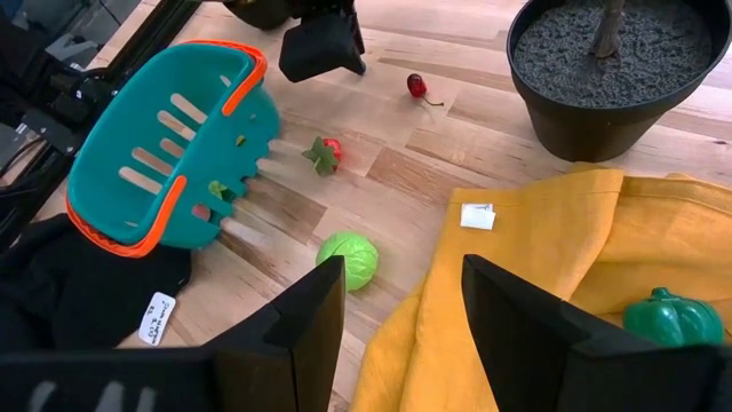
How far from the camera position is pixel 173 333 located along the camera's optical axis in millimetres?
379

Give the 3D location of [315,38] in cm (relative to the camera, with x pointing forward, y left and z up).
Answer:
(32.8, 5.2, 14.9)

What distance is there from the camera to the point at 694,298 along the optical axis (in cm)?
22.4

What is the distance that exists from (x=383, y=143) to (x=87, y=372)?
358 millimetres

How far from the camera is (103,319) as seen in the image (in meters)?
0.401

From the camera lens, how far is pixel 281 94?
0.469 m

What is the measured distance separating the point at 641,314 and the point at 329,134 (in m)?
0.320

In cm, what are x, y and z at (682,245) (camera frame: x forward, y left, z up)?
(22.0, -18.5, -2.3)

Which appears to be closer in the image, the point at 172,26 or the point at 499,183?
the point at 499,183

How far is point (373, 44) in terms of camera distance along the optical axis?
449 mm

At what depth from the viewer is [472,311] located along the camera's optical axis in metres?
0.095

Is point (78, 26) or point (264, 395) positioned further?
point (78, 26)

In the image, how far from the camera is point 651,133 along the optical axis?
0.295 meters

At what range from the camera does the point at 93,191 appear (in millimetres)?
391

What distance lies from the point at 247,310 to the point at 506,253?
24.4 cm

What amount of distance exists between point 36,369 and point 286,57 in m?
0.337

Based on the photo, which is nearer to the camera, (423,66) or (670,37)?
(670,37)

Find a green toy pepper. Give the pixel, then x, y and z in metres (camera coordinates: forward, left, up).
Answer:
(673,317), at (0.211, -0.172, -0.064)
